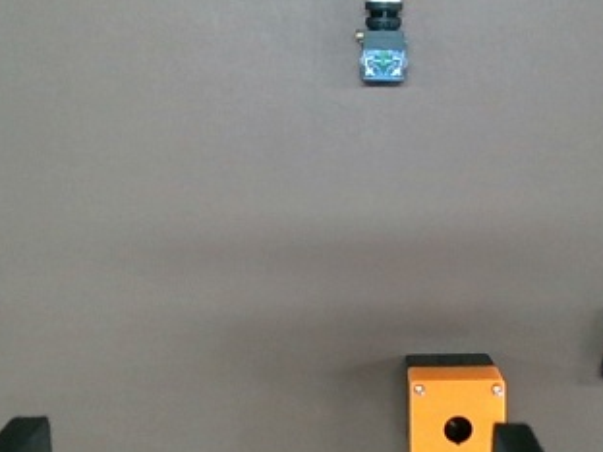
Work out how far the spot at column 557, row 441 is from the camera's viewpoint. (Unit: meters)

0.641 m

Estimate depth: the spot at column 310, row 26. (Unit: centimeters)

59.4 cm

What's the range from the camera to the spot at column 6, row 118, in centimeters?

62.4 cm

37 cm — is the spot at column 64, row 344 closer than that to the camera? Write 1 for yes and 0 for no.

0

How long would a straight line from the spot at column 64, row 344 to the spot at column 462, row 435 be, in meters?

0.340 m

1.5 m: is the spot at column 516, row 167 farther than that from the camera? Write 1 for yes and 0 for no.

0

